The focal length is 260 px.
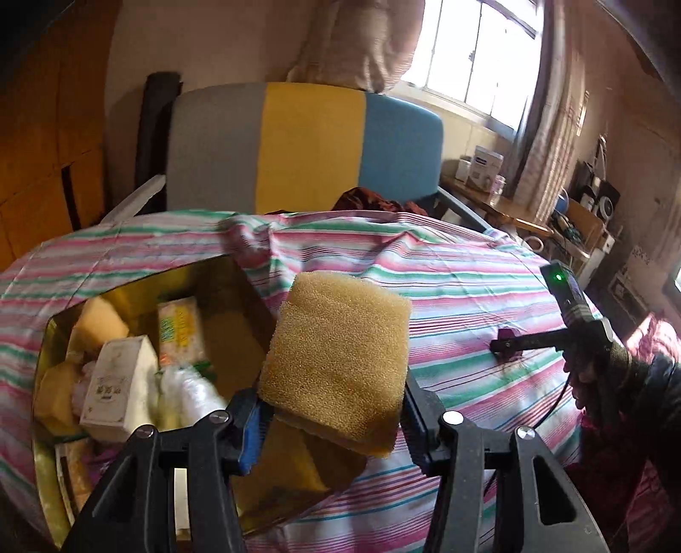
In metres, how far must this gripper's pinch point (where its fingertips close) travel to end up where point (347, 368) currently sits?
0.040

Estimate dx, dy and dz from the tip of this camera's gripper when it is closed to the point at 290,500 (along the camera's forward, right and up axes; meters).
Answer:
(0.026, -0.034, -0.124)

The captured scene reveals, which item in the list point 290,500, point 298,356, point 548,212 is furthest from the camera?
point 548,212

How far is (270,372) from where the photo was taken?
9.0 cm

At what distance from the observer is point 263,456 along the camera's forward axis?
183 mm

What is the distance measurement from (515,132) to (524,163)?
0.697ft

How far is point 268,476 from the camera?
0.170 m

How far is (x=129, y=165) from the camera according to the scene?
862 millimetres

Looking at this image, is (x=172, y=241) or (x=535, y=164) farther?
(x=535, y=164)

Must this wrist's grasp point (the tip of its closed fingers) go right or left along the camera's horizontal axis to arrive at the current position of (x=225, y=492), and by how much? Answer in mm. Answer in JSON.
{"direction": "left", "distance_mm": 26}

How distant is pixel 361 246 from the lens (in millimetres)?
464

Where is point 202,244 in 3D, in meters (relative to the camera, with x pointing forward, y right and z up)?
(0.400, -0.225, 0.089)

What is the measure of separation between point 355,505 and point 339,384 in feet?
0.494

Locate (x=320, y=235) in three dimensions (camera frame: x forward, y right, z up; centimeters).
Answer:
(45.6, -2.6, 10.8)

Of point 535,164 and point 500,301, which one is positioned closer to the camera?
point 500,301

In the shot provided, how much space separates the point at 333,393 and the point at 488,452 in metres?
0.057

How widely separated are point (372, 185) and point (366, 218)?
0.481 meters

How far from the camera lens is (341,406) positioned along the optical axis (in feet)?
0.277

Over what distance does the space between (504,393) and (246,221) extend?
1.602 feet

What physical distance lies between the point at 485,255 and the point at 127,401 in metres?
0.699

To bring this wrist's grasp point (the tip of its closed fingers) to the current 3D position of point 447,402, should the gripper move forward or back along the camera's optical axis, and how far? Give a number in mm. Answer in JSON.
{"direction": "forward", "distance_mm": 114}

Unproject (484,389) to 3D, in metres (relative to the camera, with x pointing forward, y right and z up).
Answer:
(0.264, 0.181, -0.111)

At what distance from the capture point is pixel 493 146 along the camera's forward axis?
1199 mm

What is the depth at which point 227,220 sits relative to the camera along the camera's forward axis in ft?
1.483

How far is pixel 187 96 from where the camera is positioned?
2.135ft

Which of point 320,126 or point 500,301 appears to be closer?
point 500,301

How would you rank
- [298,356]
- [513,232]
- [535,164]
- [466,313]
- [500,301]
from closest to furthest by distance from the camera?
1. [298,356]
2. [466,313]
3. [500,301]
4. [513,232]
5. [535,164]
